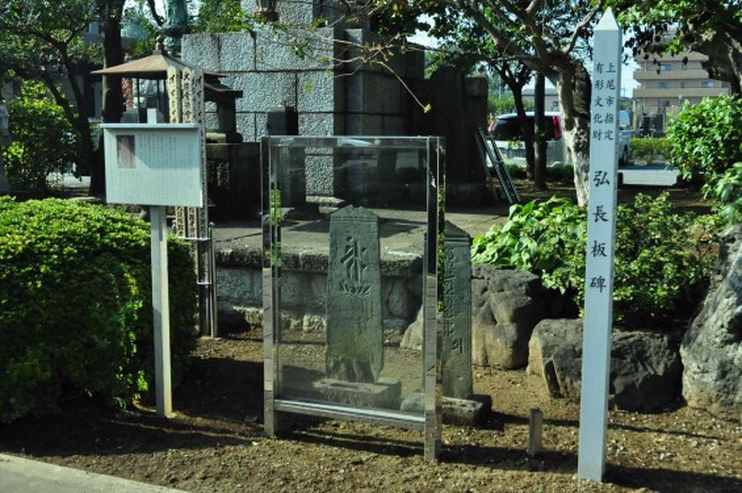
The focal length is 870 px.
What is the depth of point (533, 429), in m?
4.660
